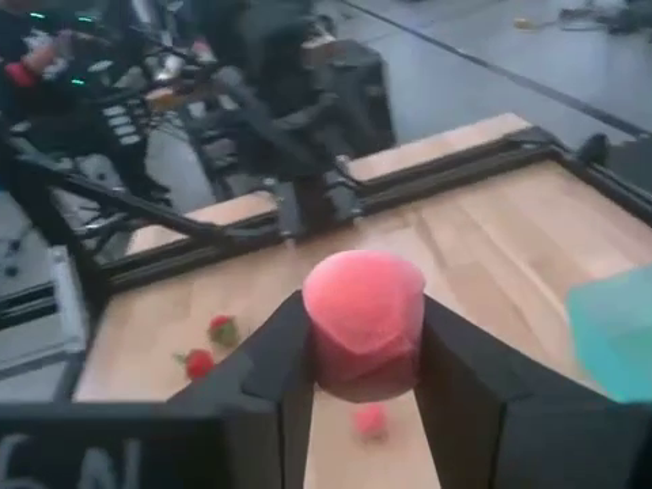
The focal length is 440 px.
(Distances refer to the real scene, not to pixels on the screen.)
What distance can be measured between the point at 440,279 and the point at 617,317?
0.595 ft

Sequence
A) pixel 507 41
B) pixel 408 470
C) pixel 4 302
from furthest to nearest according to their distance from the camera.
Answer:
pixel 507 41 → pixel 4 302 → pixel 408 470

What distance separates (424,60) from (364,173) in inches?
149.66

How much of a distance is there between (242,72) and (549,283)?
0.387 metres

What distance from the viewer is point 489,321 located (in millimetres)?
460

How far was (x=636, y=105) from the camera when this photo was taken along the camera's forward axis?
2516 mm

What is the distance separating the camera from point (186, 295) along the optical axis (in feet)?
2.096

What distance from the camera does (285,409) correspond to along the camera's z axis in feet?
0.205

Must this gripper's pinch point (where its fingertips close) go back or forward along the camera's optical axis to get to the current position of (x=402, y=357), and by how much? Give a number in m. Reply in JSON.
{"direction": "back", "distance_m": 0.022}

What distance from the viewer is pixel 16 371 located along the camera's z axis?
0.600 m

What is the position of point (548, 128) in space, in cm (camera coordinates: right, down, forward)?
(130.0, -68.0, 256.7)

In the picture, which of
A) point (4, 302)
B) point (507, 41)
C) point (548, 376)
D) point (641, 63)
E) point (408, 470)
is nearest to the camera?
point (548, 376)

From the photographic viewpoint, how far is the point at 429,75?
147.46 inches

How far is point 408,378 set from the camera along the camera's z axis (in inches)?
3.55

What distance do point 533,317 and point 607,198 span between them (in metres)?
0.226

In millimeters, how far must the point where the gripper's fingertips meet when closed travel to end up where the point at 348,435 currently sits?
330

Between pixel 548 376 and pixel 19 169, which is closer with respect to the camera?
pixel 548 376

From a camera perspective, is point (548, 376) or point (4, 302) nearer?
point (548, 376)

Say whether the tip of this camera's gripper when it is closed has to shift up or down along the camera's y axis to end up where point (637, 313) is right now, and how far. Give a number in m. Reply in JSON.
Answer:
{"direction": "down", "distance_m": 0.047}

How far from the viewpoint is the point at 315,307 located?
90 mm

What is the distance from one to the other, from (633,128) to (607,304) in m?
2.512

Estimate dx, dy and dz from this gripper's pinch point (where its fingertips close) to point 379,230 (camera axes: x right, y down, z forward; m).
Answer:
(0.067, -0.039, 0.531)

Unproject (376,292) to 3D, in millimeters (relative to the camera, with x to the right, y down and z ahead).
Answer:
(10, 10, 89)

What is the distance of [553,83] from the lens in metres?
3.008

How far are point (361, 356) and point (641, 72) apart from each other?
358.4 centimetres

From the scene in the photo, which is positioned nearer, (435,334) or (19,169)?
(435,334)

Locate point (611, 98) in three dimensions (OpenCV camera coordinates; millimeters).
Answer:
(1733, -885, 2648)
